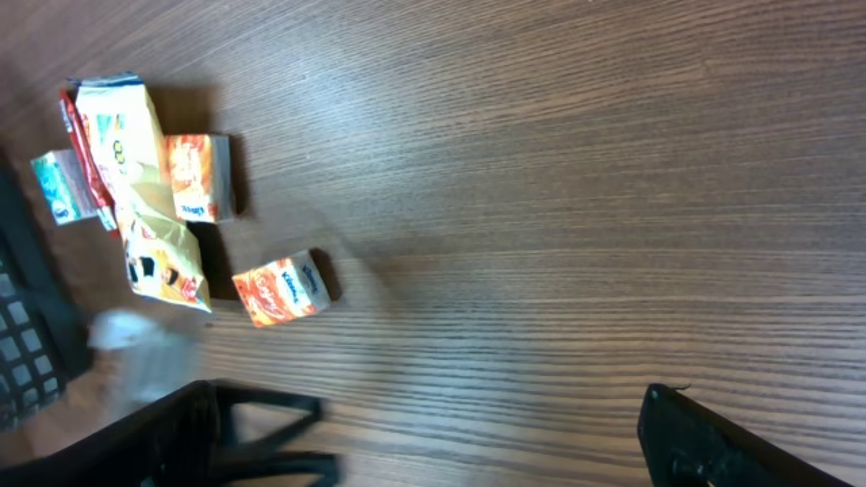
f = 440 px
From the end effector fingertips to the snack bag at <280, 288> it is 290 mm.
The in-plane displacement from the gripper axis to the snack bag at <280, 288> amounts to 122 mm left and 112 mm down.
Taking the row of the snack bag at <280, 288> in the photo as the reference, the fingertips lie below it.
